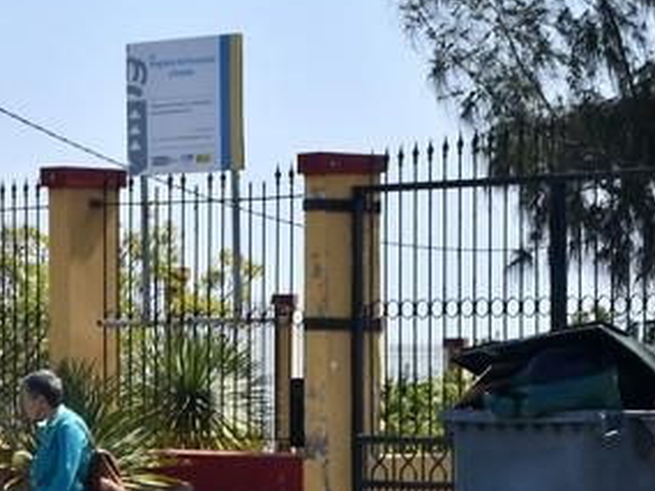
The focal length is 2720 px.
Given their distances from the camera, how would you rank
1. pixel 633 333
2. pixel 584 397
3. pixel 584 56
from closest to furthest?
pixel 584 397 < pixel 633 333 < pixel 584 56

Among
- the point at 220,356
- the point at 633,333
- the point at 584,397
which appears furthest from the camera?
the point at 220,356

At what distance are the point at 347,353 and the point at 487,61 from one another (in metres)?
10.5

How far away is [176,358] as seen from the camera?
1941cm

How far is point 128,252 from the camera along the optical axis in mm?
39584

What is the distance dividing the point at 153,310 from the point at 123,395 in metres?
1.35

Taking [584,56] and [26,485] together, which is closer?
[26,485]

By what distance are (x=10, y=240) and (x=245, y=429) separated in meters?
9.87

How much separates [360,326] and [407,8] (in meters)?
11.0

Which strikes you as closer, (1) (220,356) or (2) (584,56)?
(1) (220,356)

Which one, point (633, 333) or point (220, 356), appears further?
point (220, 356)

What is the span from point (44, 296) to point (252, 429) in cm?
413

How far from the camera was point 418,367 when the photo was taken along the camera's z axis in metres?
18.2

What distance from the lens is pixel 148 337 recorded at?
19886 millimetres

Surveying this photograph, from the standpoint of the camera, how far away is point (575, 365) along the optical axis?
13896 millimetres

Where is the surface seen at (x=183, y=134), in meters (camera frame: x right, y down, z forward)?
(-1.26, -0.97, 24.10)

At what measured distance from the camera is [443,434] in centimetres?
1727

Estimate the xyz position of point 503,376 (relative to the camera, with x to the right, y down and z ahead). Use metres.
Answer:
(0.92, 0.69, 14.20)

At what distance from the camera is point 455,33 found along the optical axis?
1091 inches

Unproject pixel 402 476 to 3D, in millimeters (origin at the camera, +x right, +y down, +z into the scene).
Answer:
(472, 1459, 17195)

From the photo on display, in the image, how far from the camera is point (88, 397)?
17.7 meters

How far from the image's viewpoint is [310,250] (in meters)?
17.2

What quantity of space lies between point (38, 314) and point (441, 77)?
8.11 m
